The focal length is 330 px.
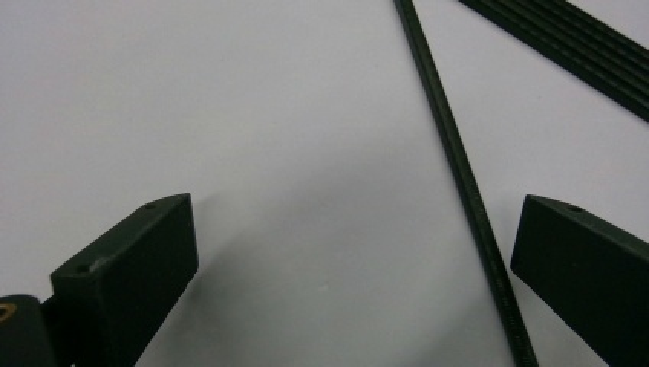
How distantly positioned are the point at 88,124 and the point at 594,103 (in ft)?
0.629

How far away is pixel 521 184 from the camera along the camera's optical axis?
11.1 cm

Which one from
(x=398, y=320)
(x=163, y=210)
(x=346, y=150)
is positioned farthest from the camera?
(x=346, y=150)

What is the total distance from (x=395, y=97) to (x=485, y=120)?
0.112 ft

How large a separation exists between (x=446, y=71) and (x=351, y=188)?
0.212ft

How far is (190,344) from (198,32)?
123 mm

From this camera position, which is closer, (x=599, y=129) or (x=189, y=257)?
(x=189, y=257)

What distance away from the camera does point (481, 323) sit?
0.095 metres

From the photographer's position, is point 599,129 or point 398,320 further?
point 599,129

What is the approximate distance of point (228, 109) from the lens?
0.126 m

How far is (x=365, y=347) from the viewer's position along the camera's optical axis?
94 millimetres

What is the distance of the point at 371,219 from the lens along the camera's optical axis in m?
0.107

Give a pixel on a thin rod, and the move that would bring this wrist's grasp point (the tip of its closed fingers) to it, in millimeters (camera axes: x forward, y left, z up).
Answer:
(459, 161), offset (1, -36, 14)

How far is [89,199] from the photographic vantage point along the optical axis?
0.111 m

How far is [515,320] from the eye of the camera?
9.5cm

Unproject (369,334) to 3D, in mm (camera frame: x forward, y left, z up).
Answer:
(95, -13, -44)

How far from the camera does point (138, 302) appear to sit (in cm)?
6.3

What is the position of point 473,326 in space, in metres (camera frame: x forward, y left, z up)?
(0.095, -0.043, -0.041)
